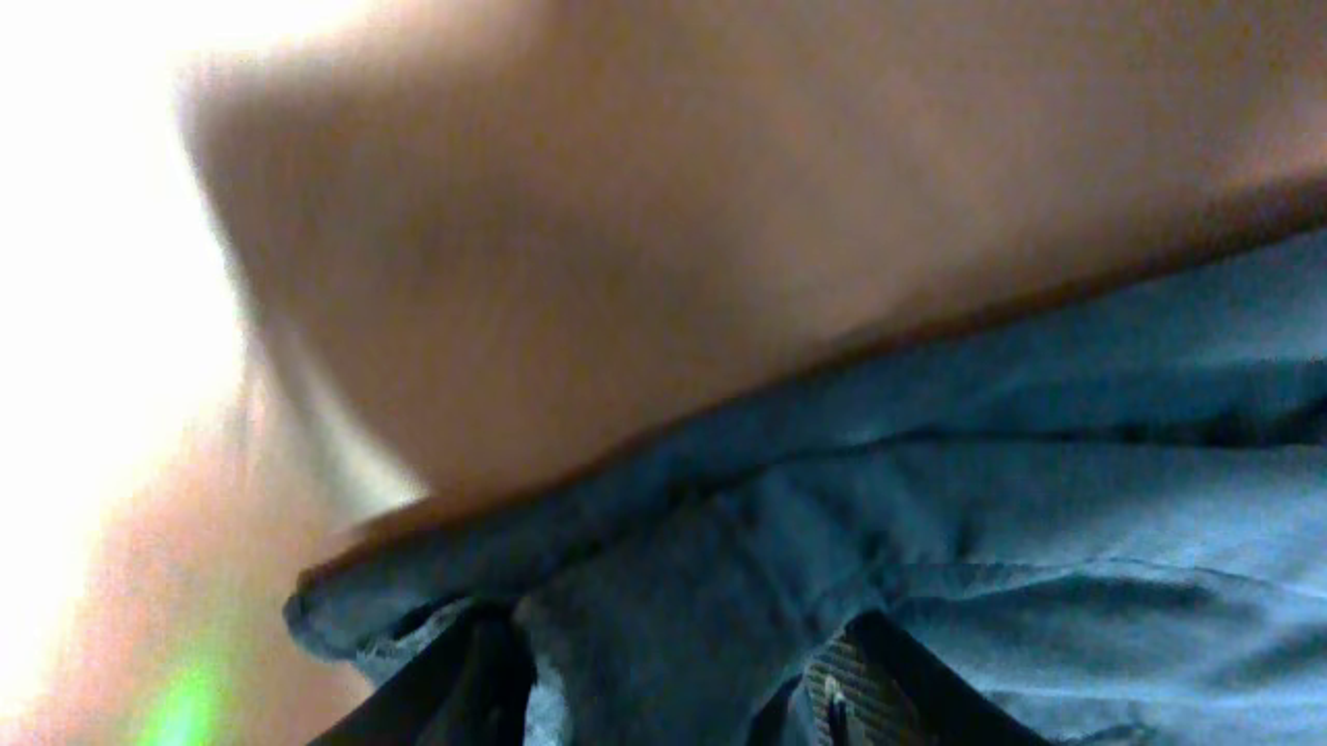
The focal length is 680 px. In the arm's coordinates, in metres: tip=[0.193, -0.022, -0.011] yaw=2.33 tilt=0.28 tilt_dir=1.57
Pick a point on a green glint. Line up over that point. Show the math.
Green glint: pixel (181, 718)
Spot straight below the gripper: (662, 612)
Error right in the picture ~ -0.072 m
Error up in the picture ~ -0.017 m
Picture right, in the arm's axes = (cos(yaw), sin(yaw)) = (cos(2.33), sin(2.33)) = (-0.688, 0.725)
Picture up, in the arm's axes = (-sin(yaw), cos(yaw)) = (-0.725, -0.688)
Move = error right * picture right + error up * picture up = -0.072 * (-0.688, 0.725) + (-0.017) * (-0.725, -0.688) = (0.062, -0.041) m
Target = tip + move = (0.193, -0.022) + (0.062, -0.041) = (0.255, -0.063) m
Length of the move = sqrt(0.062**2 + (-0.041)**2) = 0.074 m
Lined up to begin with (within 0.02 m)? 0.074 >= 0.02, so no
